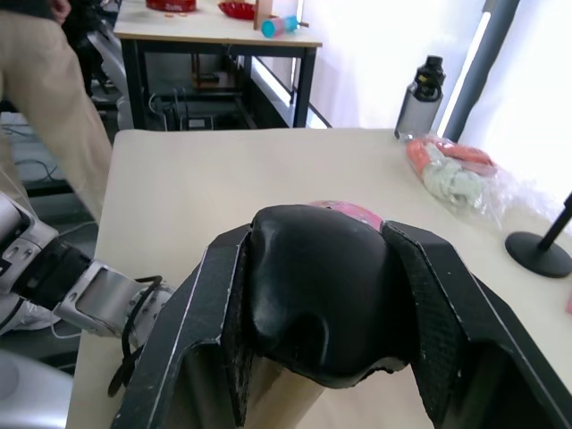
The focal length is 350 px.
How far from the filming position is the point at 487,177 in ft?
2.16

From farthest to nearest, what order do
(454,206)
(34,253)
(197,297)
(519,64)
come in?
(519,64)
(454,206)
(34,253)
(197,297)

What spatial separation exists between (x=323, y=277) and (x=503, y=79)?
1.06 metres

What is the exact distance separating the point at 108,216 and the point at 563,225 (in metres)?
0.72

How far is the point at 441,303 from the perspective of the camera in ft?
0.20

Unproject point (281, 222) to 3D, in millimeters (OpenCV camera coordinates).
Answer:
(-1, 2, 82)

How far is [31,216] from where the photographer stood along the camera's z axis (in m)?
0.34

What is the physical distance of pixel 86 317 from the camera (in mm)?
334

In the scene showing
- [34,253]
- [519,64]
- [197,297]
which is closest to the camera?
[197,297]

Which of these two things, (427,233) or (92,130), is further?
(92,130)

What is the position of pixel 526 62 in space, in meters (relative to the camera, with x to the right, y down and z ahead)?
(0.586, -0.363, 0.833)

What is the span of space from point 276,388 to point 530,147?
975 millimetres

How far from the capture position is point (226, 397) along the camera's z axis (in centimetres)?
6.1

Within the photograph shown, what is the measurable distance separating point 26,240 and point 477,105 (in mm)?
1069

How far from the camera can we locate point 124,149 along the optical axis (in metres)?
0.76

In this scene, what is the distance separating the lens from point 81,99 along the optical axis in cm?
96.0

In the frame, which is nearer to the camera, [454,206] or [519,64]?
[454,206]

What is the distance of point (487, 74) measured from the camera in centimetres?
93.2

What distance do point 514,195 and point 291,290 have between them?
670 millimetres

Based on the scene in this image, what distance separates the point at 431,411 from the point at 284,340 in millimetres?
31

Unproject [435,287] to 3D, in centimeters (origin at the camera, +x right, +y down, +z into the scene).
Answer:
(2.8, 1.4, 6.4)

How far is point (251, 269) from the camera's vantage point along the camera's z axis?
0.07 metres
